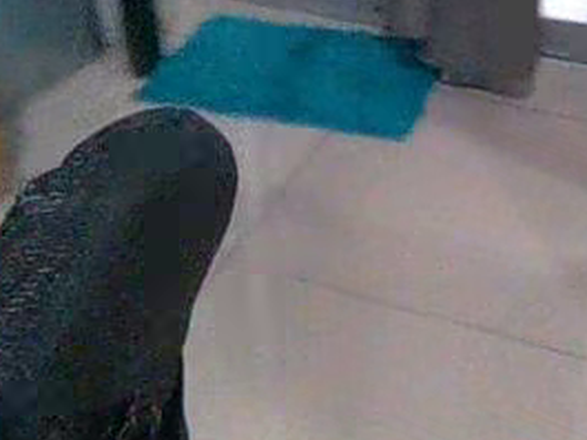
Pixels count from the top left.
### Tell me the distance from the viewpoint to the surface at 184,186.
About 9.1 centimetres

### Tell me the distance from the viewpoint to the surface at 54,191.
About 8.2 centimetres

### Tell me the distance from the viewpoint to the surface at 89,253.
About 7.5 centimetres

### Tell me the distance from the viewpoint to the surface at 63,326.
About 7.1 centimetres

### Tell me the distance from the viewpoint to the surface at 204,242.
About 10.4 centimetres

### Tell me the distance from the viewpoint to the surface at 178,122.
About 10.7 centimetres

